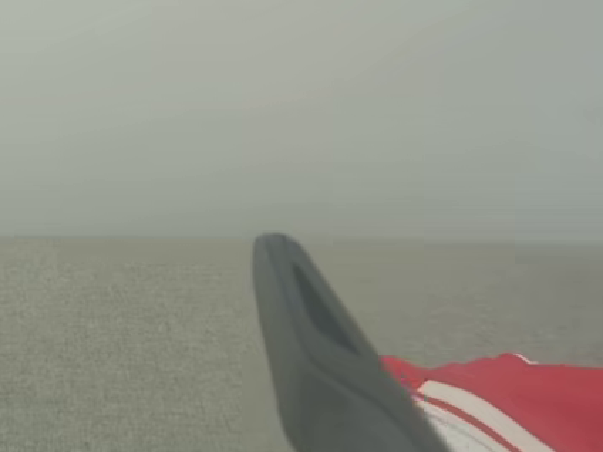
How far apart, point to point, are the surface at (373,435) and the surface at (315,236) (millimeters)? 663 mm
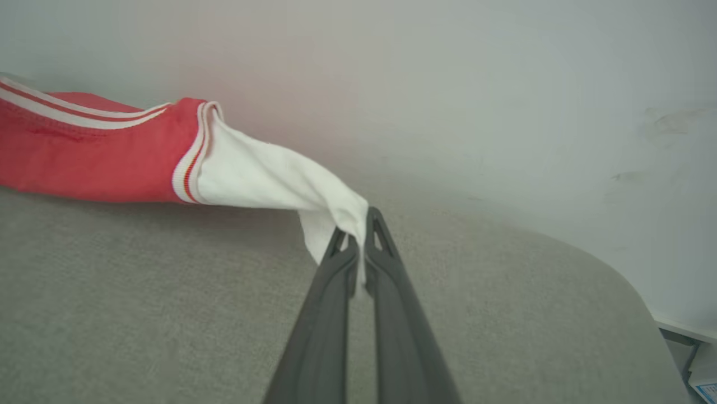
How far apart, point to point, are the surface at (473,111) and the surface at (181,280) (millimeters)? 370 mm
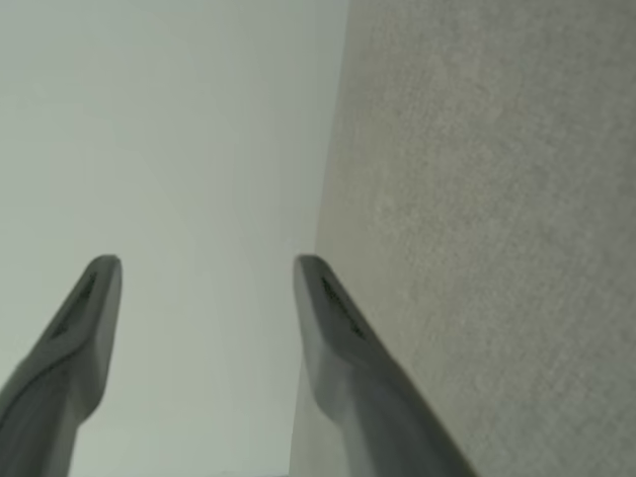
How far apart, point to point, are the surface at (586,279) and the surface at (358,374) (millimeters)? 106 mm
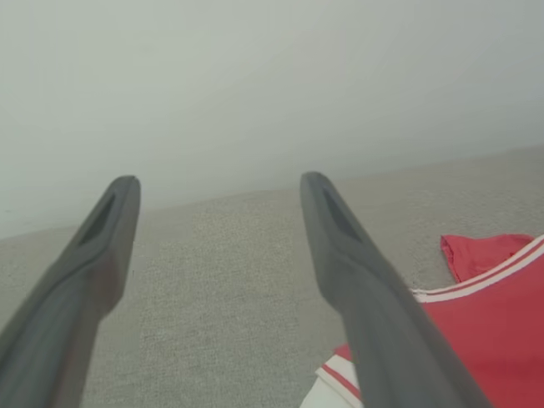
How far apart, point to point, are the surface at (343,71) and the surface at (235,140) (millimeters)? 198 mm
